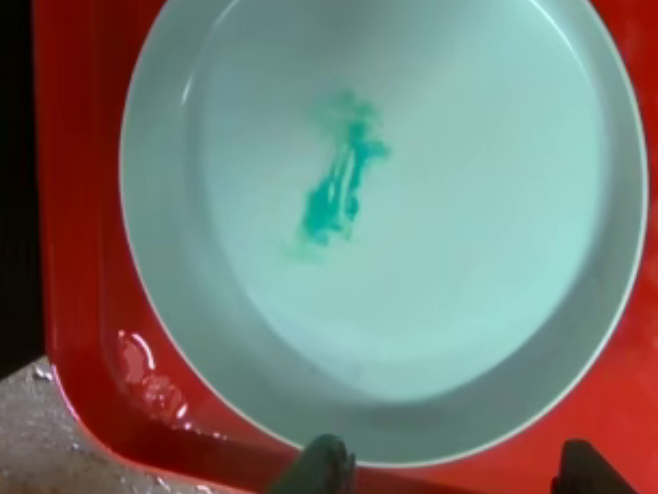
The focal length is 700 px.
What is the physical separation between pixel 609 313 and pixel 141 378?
198mm

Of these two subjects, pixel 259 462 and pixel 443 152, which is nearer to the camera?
pixel 443 152

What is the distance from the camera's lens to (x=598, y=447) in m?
0.22

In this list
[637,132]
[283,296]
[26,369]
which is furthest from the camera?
[26,369]

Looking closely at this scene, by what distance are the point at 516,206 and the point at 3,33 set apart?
199 millimetres

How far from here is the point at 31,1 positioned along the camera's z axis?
280mm

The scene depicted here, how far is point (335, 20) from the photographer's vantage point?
241mm

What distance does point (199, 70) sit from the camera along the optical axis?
0.881ft

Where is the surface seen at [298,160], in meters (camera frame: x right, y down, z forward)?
(-0.010, -0.031, 0.257)

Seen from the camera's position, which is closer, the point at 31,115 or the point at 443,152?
the point at 443,152

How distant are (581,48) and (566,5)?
0.01 metres

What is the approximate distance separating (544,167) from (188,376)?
0.17 meters

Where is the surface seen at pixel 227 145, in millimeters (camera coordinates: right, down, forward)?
(-36, -38, 270)

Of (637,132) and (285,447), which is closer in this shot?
(637,132)

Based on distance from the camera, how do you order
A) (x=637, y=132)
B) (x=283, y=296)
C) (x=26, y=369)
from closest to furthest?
(x=637, y=132) → (x=283, y=296) → (x=26, y=369)

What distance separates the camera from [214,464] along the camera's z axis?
11.37 inches

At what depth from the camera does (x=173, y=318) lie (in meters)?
0.28

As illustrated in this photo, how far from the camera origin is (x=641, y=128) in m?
0.19

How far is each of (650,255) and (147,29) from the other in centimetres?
20.4

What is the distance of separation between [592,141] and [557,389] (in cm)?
7.8

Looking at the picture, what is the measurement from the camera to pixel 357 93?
0.24 metres

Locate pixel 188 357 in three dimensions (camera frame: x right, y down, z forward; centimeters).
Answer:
(-5.0, 4.0, 27.3)

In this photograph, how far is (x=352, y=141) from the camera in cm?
24.6
